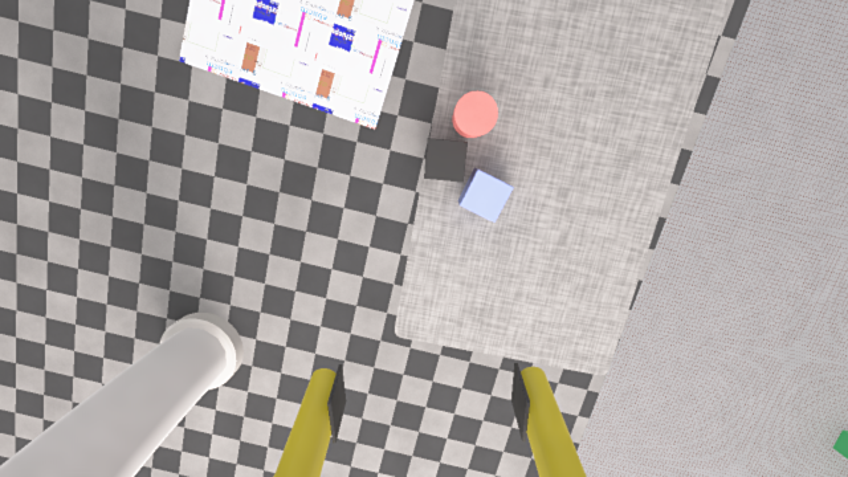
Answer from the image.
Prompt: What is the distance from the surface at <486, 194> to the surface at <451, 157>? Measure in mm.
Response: 50 millimeters

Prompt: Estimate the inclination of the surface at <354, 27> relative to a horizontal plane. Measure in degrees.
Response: 0 degrees

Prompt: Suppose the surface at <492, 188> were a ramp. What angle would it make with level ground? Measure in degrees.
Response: 0 degrees

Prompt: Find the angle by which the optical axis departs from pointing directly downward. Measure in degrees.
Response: 13 degrees

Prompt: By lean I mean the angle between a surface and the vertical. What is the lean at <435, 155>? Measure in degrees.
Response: 90 degrees

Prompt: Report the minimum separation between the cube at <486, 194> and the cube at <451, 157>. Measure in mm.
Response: 7 millimeters

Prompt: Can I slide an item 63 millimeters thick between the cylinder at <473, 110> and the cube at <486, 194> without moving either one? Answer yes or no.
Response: No

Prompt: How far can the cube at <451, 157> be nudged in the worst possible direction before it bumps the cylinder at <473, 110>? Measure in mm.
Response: 5 millimeters

